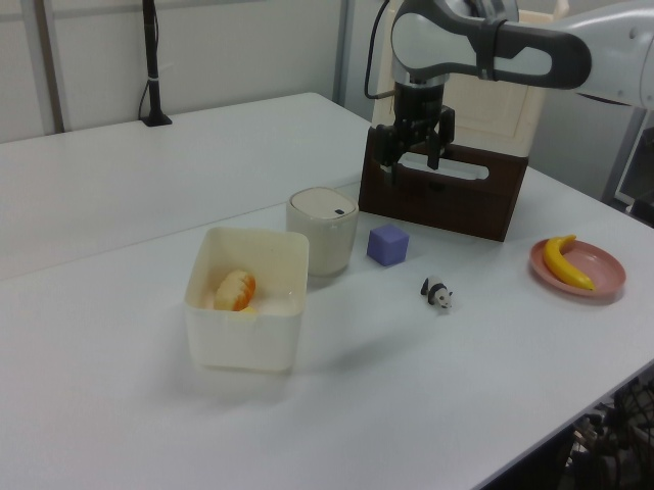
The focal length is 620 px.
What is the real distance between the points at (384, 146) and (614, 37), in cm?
38.8
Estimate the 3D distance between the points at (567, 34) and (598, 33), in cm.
2.9
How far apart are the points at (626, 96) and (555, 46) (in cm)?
9.2
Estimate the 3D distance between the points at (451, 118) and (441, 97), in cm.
7.4
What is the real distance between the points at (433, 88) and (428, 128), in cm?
6.9
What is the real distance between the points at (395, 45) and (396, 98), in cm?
17.5
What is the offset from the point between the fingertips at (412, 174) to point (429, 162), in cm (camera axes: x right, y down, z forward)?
3.2, -2.1, 1.9
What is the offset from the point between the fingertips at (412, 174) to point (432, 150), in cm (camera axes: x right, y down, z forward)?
3.4, -3.9, 0.2
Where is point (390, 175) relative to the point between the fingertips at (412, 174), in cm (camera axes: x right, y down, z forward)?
-4.0, 0.6, -3.7
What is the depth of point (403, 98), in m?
0.94
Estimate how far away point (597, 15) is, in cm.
64.9
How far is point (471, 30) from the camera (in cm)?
70.3
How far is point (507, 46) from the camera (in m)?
0.68
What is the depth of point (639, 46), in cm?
61.9
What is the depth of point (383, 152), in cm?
96.1
